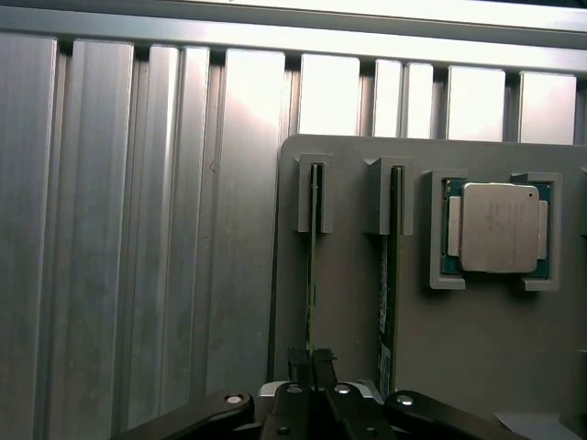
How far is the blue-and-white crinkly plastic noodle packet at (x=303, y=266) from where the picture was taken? I can't find the blue-and-white crinkly plastic noodle packet in this picture.
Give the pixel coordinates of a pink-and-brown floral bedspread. This image doesn't seem to have a pink-and-brown floral bedspread in it.
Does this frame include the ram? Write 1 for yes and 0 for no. 1
